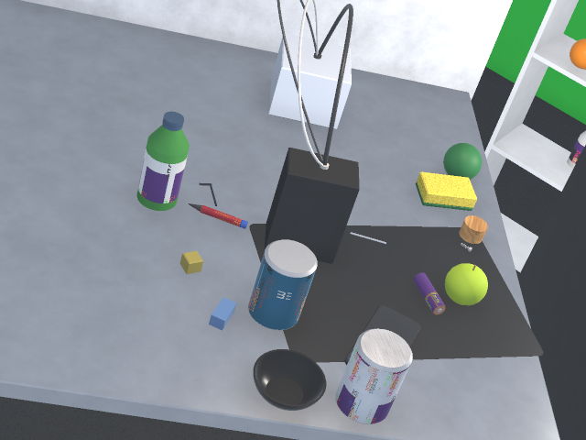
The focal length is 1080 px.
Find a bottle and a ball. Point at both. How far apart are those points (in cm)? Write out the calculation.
Bottle: at (164, 164), depth ≈ 157.9 cm
Ball: at (462, 160), depth ≈ 184.9 cm
Offset in the image plane ≈ 48.0 cm
Depth offset = 184.9 - 157.9 = 27.0 cm
Distance = √(offset in the image plane² + depth offset²) = √(48.0² + 27.0²) = 55.1 cm
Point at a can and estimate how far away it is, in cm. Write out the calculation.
Position in the image: (374, 376)
Opposite edges: (355, 421), (391, 332)
Apparent size = √((391 - 355)² + (421 - 332)²) = 96 px
Physical size ≈ 12.6 cm
Depth = focal length · physical size / apparent size = 1080 · 12.6 / 96 = 141.8 cm
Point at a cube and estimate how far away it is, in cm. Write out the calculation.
Position in the image: (191, 262)
Opposite edges: (181, 264), (202, 260)
Apparent size = √((202 - 181)² + (264 - 260)²) = 21 px
Physical size ≈ 3.2 cm
Depth = focal length · physical size / apparent size = 1080 · 3.2 / 21 = 164.6 cm
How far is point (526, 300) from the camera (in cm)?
242.1
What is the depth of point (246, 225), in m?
1.65
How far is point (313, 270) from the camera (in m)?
1.45
